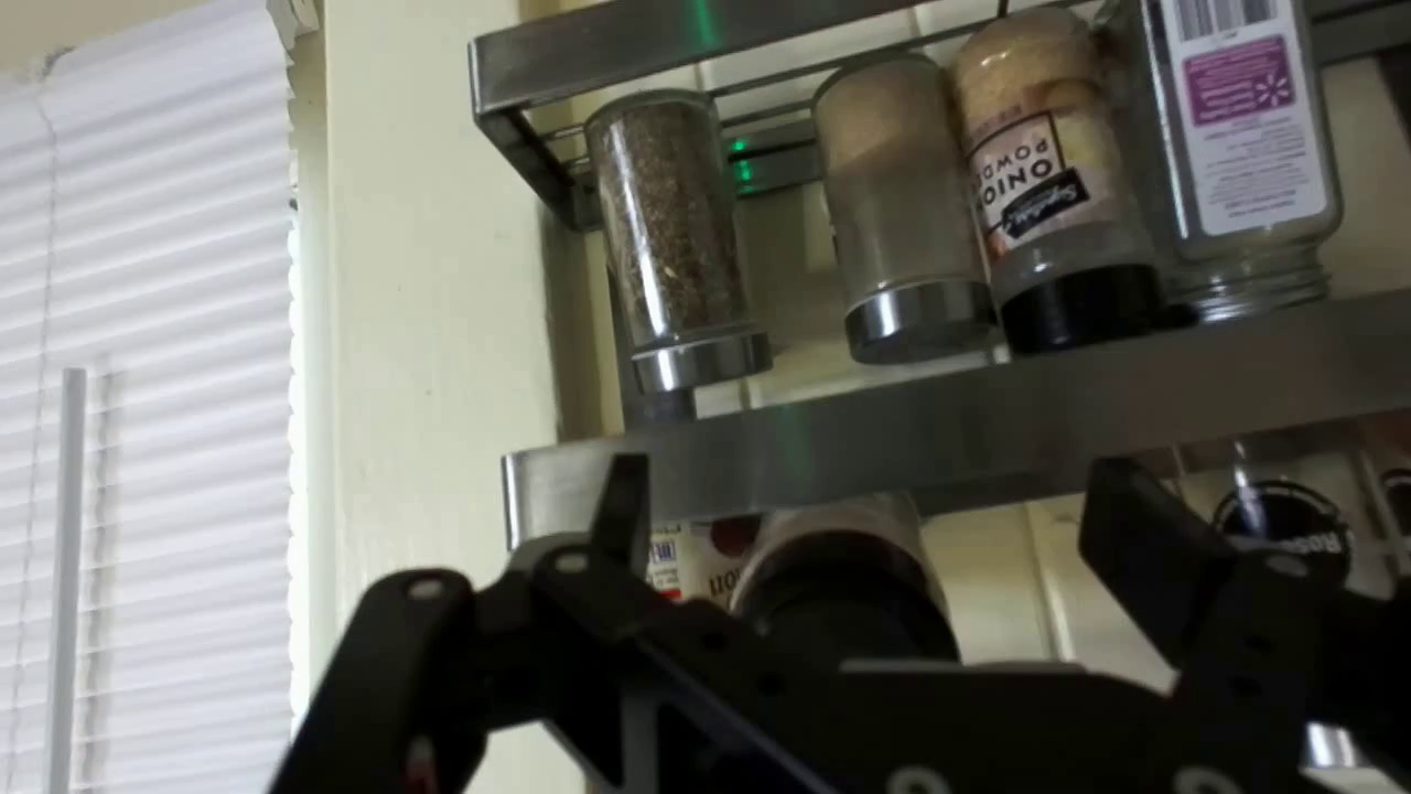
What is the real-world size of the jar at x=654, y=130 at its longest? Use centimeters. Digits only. 8.9
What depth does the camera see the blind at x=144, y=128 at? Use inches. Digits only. 18.6
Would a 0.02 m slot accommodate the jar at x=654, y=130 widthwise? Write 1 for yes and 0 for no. 0
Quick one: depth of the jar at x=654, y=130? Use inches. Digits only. 9.6
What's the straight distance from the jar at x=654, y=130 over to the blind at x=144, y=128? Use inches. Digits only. 15.5
